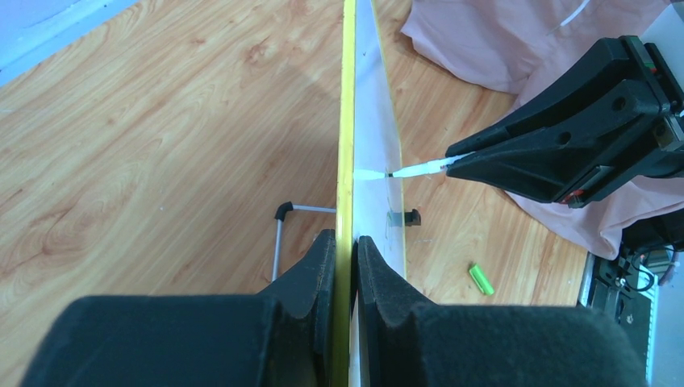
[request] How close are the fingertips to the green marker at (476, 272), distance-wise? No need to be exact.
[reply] around 0.34 m
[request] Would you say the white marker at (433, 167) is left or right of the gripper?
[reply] right
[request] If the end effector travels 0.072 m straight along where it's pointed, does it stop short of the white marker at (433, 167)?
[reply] yes
